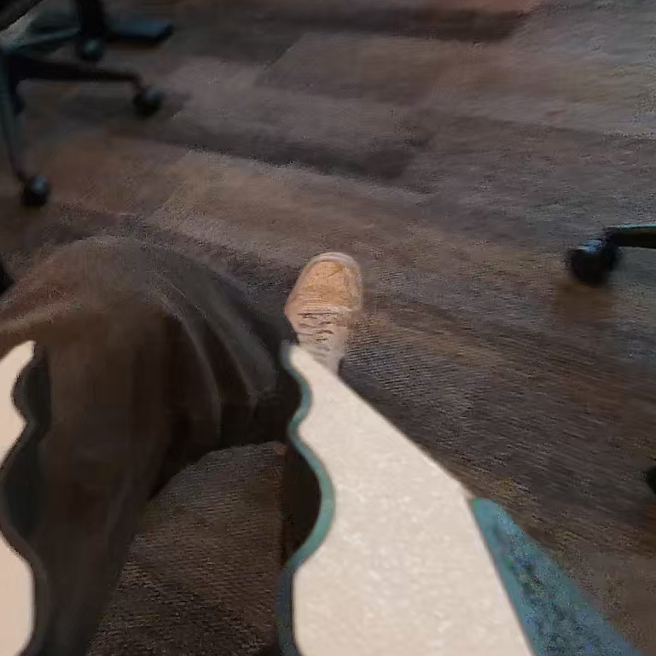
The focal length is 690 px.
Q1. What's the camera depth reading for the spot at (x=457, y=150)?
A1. About 1.47 m.

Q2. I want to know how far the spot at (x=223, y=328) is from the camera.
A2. About 0.31 m.

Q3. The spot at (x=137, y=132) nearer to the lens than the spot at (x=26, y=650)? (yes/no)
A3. No.

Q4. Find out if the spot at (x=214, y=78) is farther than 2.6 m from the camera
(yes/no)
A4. No.

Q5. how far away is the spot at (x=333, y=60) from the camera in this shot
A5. About 1.78 m.

